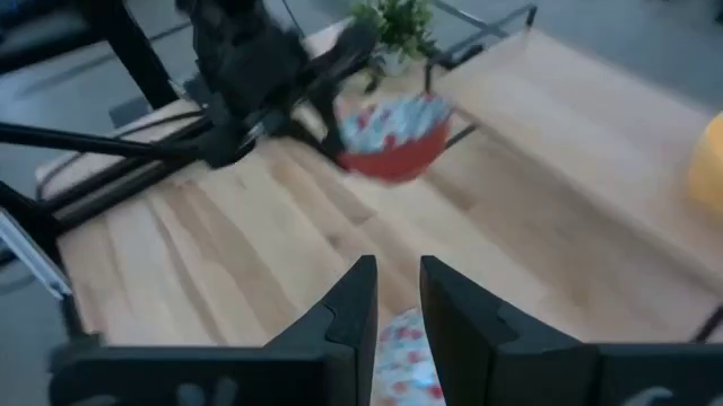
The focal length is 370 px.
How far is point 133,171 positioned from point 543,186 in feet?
2.18

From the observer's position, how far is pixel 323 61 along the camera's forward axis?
30.7 centimetres

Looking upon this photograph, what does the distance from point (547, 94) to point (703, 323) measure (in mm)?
320

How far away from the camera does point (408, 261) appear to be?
0.49 metres

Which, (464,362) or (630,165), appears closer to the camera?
(464,362)

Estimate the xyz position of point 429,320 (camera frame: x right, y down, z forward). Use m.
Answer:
(0.017, 0.029, 0.092)

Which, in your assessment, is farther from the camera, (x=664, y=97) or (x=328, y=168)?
(x=328, y=168)

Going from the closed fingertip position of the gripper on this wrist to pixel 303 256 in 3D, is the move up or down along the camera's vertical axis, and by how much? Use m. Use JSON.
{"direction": "down", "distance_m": 0.053}

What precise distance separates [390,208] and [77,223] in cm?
49.4

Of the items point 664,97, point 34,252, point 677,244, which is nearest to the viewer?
point 677,244

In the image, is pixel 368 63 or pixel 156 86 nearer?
pixel 368 63

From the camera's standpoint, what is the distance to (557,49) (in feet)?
1.61

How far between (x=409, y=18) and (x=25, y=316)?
0.73m

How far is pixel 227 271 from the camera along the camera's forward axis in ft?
1.67

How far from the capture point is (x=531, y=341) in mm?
58

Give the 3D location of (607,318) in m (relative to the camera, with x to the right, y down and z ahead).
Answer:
(0.289, 0.135, 0.429)

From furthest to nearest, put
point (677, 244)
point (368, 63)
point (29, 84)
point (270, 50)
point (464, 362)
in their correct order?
point (29, 84), point (368, 63), point (677, 244), point (270, 50), point (464, 362)

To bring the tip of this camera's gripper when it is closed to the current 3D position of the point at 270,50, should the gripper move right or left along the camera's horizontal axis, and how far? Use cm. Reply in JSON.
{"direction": "left", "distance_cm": 7.6}

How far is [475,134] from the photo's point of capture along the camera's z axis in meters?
0.61

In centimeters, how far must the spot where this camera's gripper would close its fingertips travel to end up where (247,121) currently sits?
23.5

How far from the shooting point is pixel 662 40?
6.884 feet

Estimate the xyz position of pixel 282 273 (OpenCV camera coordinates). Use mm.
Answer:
(-109, 93, 498)

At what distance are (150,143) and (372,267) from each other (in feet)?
1.98

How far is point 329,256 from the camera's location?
0.51 metres

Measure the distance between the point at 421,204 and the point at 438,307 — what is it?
1.525ft

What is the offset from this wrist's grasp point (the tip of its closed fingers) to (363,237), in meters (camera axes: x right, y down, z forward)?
(-0.010, 0.027, 0.411)

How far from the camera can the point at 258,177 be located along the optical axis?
23.65 inches
